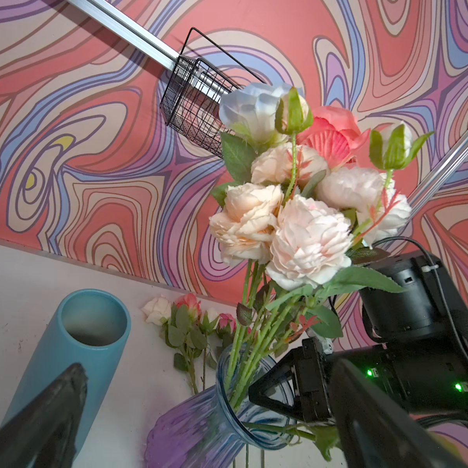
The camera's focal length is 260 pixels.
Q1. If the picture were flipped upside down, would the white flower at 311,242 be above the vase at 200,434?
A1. no

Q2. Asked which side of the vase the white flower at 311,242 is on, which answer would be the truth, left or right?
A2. right

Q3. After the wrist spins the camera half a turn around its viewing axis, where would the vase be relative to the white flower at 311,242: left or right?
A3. right

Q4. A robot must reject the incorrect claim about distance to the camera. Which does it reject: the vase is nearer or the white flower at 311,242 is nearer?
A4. the vase is nearer

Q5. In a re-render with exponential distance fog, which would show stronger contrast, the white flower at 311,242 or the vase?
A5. the white flower

